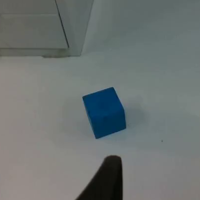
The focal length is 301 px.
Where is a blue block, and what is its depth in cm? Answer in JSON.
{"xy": [104, 112], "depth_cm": 42.2}
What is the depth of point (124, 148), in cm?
44.4
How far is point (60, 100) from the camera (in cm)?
50.7
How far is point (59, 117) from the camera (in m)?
0.48
